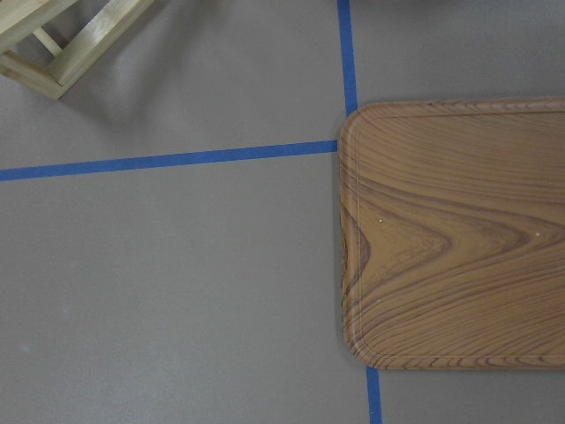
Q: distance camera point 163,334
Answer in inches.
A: I'd say 13.9 in.
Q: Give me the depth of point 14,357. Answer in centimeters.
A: The depth is 36.3 cm.
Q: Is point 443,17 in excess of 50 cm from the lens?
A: Nope
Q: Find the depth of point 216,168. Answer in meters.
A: It's about 0.350 m away.
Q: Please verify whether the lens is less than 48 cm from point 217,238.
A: Yep
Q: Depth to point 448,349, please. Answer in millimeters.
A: Approximately 321 mm.
